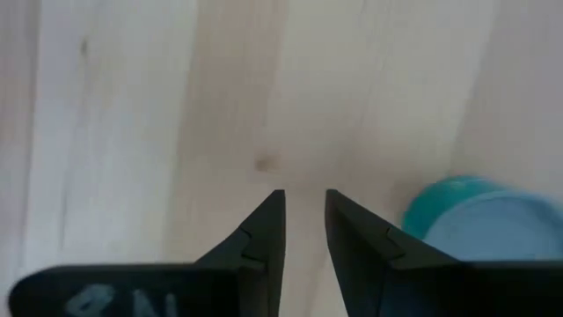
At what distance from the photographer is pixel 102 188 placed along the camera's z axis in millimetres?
172

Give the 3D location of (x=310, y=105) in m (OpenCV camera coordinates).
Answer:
(0.015, -0.026, 0.143)

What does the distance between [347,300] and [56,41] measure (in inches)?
8.02

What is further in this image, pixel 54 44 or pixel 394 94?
pixel 54 44

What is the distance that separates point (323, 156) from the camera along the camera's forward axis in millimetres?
145

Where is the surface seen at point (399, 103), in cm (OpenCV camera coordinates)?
(5.7, -2.6, 13.5)

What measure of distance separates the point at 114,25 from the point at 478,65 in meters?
0.187

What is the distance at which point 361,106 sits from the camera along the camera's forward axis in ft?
0.455

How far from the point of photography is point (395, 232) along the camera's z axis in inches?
2.82

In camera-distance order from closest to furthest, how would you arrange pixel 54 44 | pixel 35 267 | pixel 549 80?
pixel 549 80 < pixel 54 44 < pixel 35 267

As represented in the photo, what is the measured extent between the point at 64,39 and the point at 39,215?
113 millimetres

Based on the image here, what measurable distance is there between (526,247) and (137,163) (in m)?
0.206

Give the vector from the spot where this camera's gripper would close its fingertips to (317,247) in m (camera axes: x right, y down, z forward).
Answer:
(0.009, 0.030, 0.043)

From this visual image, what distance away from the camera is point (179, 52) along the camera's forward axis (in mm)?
152

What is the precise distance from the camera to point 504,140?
12.9 centimetres

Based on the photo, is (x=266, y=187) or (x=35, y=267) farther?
(x=35, y=267)

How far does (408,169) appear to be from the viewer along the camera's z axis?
0.455 feet

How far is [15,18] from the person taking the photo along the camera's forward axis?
0.168 m

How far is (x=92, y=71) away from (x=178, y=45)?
0.183 ft

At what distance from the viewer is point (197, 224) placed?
0.534 feet

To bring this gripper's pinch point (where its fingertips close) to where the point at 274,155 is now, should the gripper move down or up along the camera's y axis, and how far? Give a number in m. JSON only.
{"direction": "up", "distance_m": 0.020}

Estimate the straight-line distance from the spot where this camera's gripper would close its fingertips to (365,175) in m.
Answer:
0.047

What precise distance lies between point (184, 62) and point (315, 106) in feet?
0.242

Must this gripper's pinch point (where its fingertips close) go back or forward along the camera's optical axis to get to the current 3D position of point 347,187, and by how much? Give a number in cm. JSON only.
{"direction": "forward", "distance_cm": 3.6}

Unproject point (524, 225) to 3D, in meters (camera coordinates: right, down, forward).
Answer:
(0.114, 0.032, 0.133)

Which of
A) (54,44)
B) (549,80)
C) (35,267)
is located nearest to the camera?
(549,80)

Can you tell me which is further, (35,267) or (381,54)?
(35,267)
